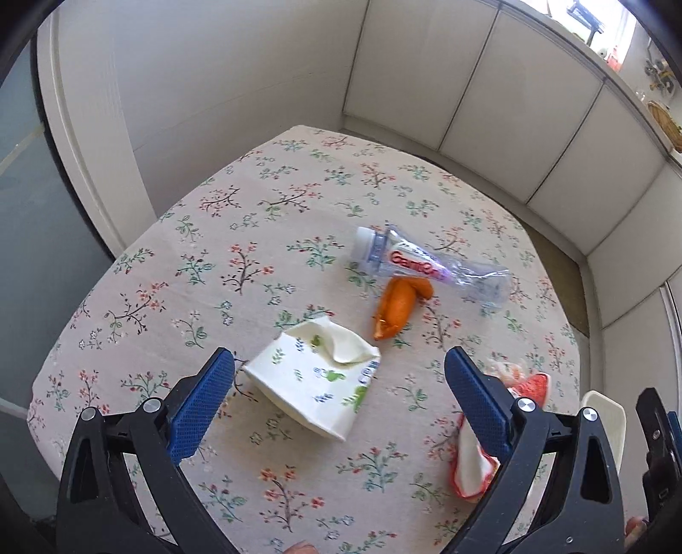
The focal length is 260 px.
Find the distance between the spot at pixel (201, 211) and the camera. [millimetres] 274
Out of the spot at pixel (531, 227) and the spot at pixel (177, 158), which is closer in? spot at pixel (177, 158)
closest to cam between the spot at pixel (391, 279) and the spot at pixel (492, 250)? spot at pixel (391, 279)
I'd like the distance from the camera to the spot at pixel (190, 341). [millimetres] 198
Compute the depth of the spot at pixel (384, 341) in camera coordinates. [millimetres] 233
